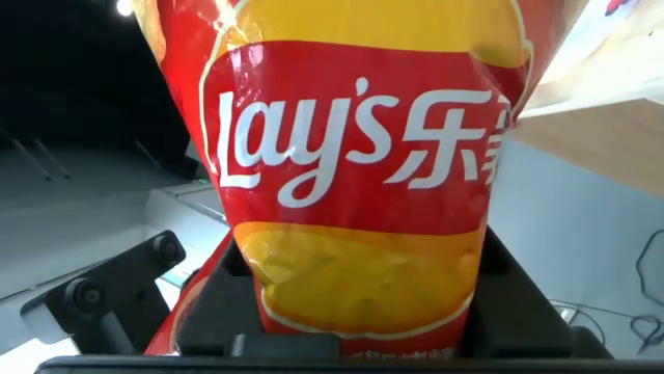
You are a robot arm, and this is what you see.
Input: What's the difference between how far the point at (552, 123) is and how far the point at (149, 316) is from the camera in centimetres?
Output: 84.6 cm
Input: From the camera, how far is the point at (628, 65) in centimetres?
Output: 34.6 cm
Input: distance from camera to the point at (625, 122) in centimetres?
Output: 101.7 cm
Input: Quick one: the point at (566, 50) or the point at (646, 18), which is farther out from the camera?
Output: the point at (566, 50)
